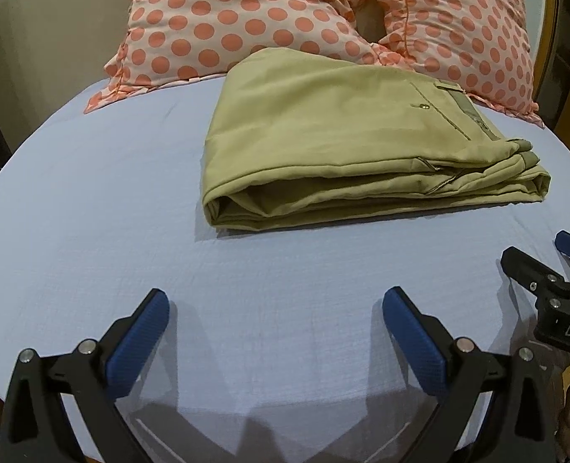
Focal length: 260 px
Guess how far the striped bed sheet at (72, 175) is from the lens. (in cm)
not in the image

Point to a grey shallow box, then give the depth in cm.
not in this picture

